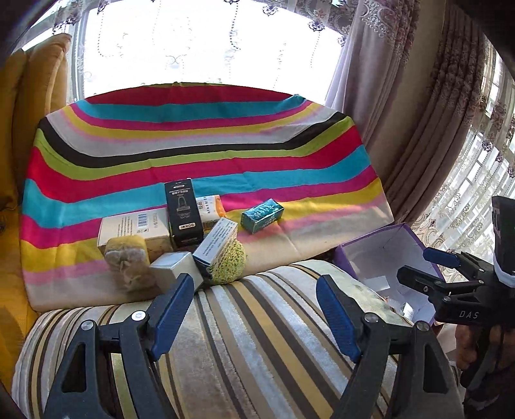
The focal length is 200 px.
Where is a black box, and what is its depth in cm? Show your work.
Location: (183, 213)
Opposite edges: (167, 218), (199, 212)
Apparent span = sqrt((199 - 167)**2 + (218 - 212)**2) = 33 px
True span ~ 4.0 cm
Distance from the camera = focal length * true span / apparent span = 200 * 4.0 / 33 = 24.2 cm
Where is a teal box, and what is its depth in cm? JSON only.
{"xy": [262, 215], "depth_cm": 30.3}
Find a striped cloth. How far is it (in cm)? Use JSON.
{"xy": [200, 135], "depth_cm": 52.8}
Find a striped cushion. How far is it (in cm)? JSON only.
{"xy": [245, 338], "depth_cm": 13.3}
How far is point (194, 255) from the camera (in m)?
0.21
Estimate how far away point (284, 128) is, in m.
0.61
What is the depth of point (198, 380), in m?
0.10
